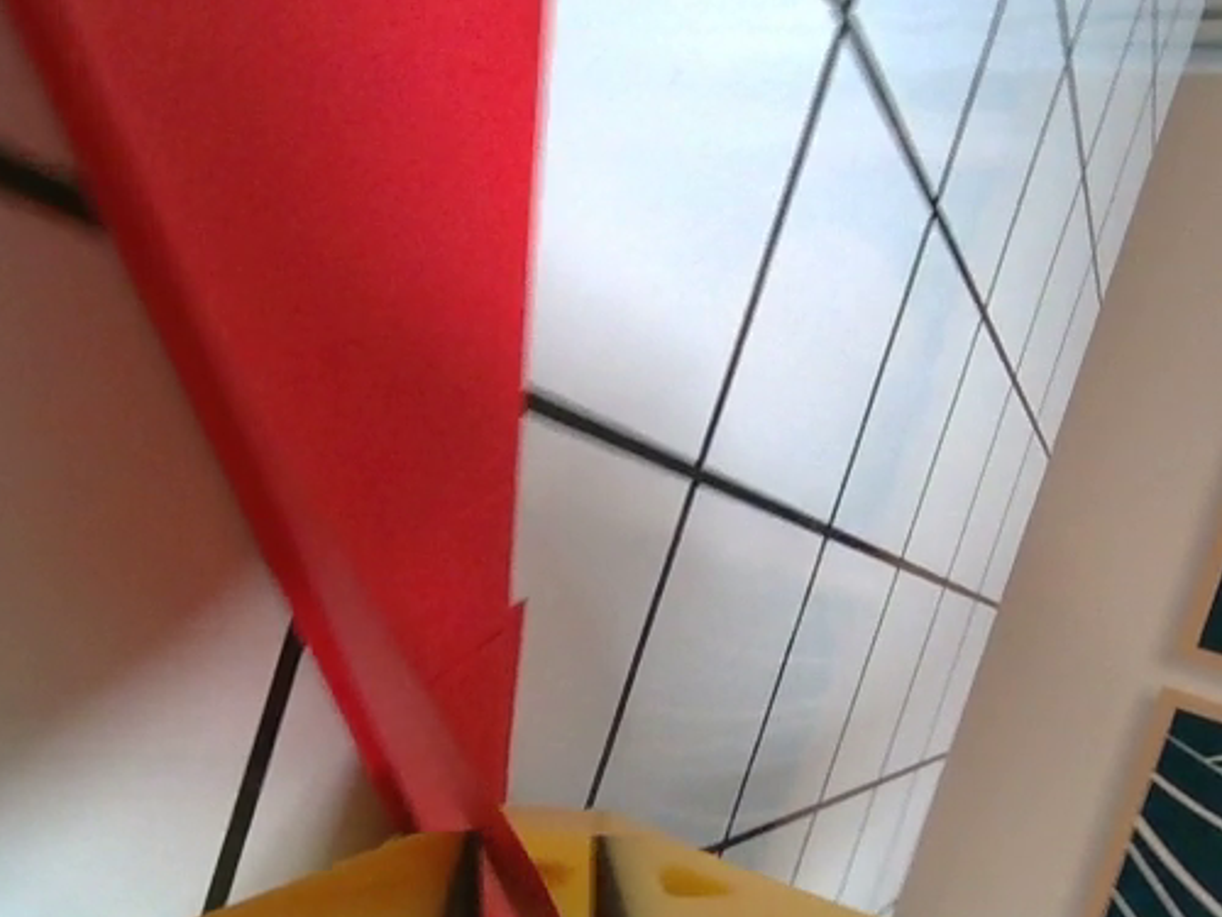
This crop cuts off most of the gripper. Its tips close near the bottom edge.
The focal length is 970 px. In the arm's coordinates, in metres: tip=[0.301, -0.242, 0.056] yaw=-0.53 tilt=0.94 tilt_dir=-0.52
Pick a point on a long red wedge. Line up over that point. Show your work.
Long red wedge: pixel (358, 299)
Where the gripper would land: (230, 704)
Error right in the image ≈ 0.024 m
Error up in the image ≈ 0.046 m
Image right, in the arm's axes = (cos(yaw), sin(yaw)) = (cos(-0.53), sin(-0.53)) = (0.863, -0.506)
Image up, in the arm's axes = (-sin(yaw), cos(yaw)) = (0.506, 0.863)
Move = error right × image right + error up × image up = 0.024 × (0.863, -0.506) + 0.046 × (0.506, 0.863) = (0.044, 0.028) m
Goal = tip + move = (0.301, -0.242) + (0.044, 0.028) = (0.345, -0.214) m
Distance to move = √(0.044² + 0.028²) = 0.052 m
Lined up already (within 0.02 m)? 0.052 ≥ 0.02, so no
